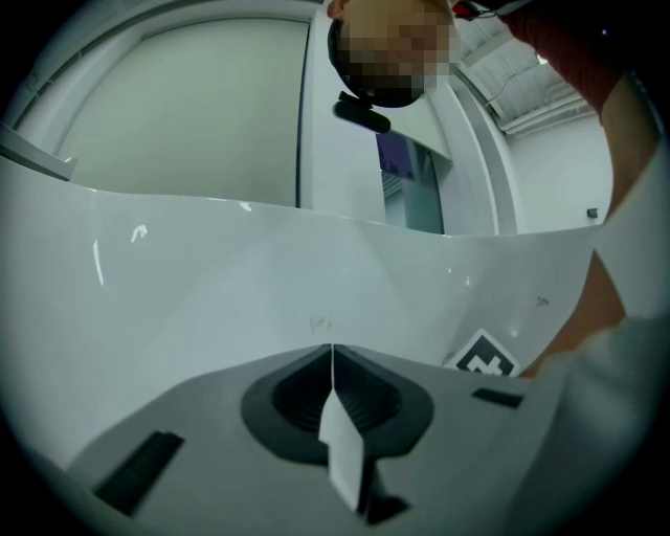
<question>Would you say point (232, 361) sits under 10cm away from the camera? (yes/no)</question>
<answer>No</answer>
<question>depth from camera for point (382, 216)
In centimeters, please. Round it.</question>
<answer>42cm</answer>
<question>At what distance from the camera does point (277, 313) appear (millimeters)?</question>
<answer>233mm</answer>
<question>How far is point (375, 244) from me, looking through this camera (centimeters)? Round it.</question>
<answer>31cm</answer>
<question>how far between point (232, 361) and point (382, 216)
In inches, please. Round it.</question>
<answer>19in</answer>
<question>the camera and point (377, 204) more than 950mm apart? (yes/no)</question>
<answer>No</answer>
